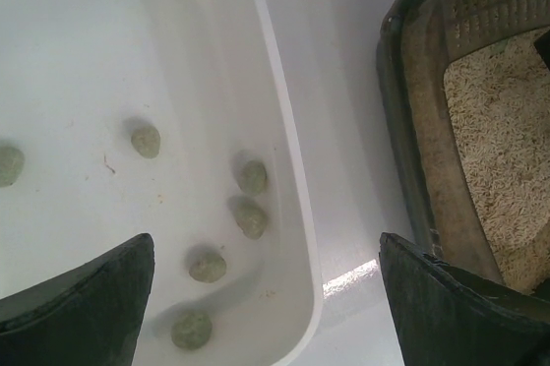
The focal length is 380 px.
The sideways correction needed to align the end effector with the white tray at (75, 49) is 15.4 cm to the left.
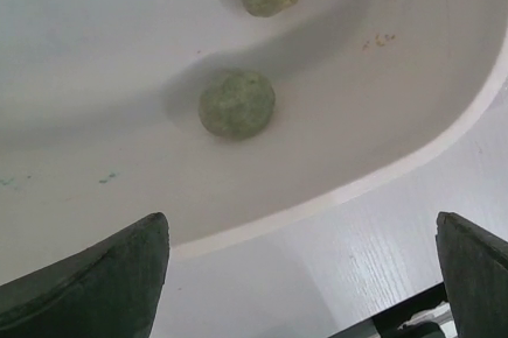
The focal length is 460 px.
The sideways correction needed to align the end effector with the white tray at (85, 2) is 9.3 cm to the left.
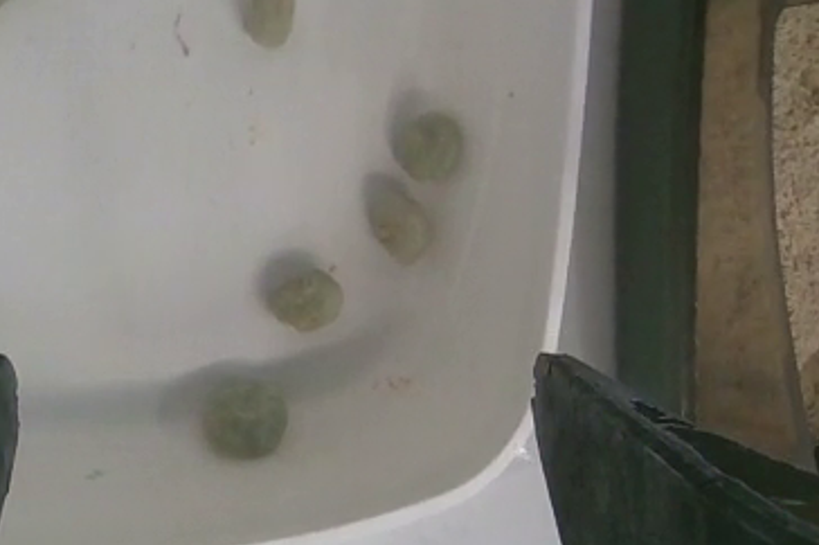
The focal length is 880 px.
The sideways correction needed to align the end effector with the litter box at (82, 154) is 7.6 cm to the left.
